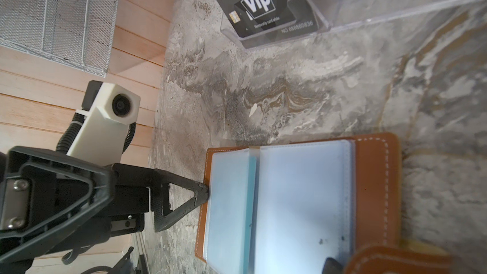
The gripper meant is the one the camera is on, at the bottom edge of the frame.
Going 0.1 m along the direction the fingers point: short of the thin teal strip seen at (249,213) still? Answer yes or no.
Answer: No
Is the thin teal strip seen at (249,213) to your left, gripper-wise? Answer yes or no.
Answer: No
